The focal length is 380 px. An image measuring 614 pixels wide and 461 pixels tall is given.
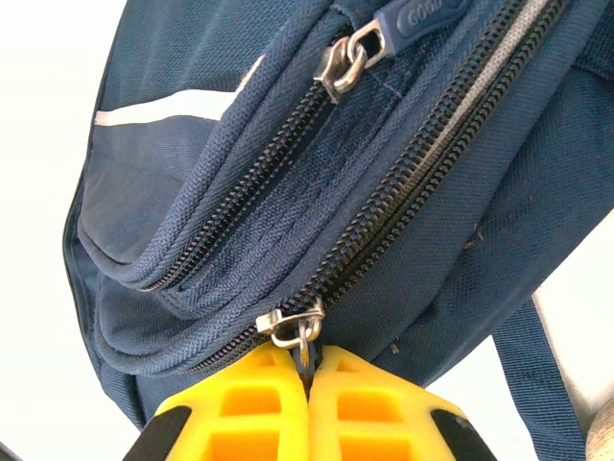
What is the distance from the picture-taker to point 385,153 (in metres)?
0.081

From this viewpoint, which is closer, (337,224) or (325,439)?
(325,439)

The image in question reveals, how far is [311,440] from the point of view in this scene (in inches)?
2.20

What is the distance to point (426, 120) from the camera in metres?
0.079

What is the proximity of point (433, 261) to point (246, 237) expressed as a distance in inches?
1.99

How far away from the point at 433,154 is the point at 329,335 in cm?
5.4

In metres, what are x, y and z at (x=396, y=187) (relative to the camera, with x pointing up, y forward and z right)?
(0.009, 0.081, 0.020)

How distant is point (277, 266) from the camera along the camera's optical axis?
3.33 inches

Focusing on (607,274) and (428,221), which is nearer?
(428,221)

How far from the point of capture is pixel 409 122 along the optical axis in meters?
0.080

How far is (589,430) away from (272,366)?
0.175 metres

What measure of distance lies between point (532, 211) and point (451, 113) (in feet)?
0.204

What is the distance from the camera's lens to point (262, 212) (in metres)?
0.090

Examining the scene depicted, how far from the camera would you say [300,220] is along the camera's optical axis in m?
0.086

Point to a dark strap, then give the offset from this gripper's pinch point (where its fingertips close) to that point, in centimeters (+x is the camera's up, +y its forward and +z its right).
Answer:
[537,375], offset (-3.5, 8.3, 11.0)

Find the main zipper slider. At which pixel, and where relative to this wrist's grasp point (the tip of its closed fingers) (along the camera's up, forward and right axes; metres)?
(293,325), offset (0.013, -0.010, -0.004)

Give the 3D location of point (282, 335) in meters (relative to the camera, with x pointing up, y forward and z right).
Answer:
(-0.024, 0.084, -0.005)

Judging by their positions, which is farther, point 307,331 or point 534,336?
point 534,336

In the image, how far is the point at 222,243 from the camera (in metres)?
0.092
